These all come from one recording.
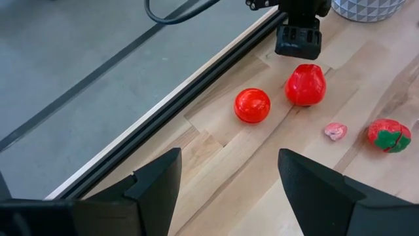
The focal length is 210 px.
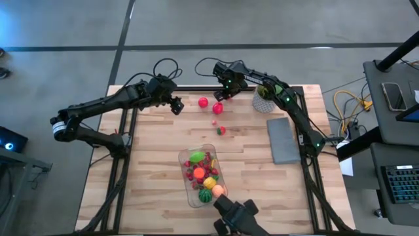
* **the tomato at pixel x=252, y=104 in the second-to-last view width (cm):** 5.4
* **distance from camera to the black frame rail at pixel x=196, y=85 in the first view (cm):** 36.6
